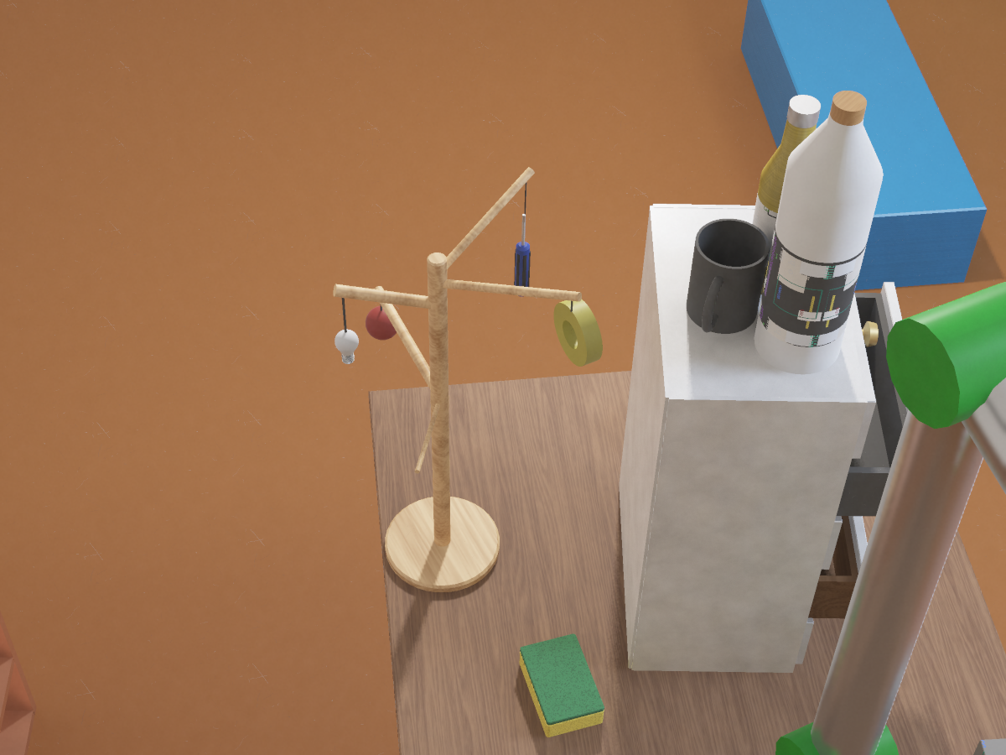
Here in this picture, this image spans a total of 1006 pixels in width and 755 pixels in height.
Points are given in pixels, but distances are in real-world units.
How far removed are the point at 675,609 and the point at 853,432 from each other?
0.354 meters

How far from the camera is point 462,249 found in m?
1.735

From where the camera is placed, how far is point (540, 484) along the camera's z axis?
216.8 centimetres

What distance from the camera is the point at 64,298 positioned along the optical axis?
3.470 m

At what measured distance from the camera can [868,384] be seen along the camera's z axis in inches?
64.34

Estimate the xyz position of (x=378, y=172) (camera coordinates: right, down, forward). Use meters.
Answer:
(-0.290, -0.478, 3.765)

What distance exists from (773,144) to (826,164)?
8.059 feet

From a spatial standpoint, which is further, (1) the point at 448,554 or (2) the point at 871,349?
(1) the point at 448,554

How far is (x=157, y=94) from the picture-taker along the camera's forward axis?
3.948 meters

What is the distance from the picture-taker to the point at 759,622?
189.5 centimetres

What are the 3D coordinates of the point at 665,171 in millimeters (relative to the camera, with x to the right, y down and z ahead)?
(380, -482, 3783)

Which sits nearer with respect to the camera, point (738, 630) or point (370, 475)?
point (738, 630)

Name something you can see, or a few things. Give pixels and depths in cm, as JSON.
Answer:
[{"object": "ball", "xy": [379, 325], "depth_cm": 198.6}]

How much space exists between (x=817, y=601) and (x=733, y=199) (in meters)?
1.967

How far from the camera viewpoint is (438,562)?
81.17 inches

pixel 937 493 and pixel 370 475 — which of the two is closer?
pixel 937 493

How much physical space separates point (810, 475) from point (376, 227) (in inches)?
82.01

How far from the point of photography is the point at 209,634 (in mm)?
2903
